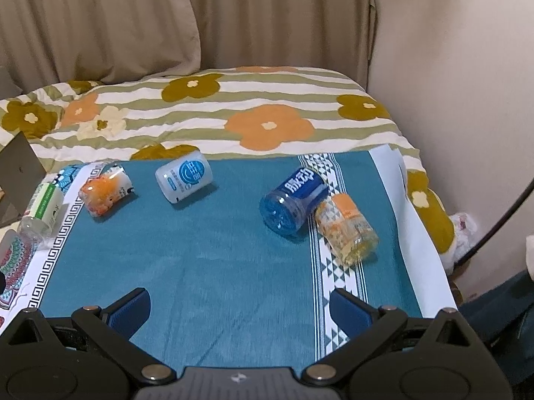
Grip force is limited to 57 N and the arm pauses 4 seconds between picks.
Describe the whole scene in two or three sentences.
A black gripper with blue pads reaches over a blue cloth with patterned white bands, where several bottles and printed containers are lying or standing. Behind it is a bed cover with green and white stripes and large orange and mustard flowers. Beige curtains hang at the back, beside a plain pale wall.
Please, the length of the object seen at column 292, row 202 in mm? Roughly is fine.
Around 102mm
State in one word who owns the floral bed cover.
Unknown
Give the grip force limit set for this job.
57 N
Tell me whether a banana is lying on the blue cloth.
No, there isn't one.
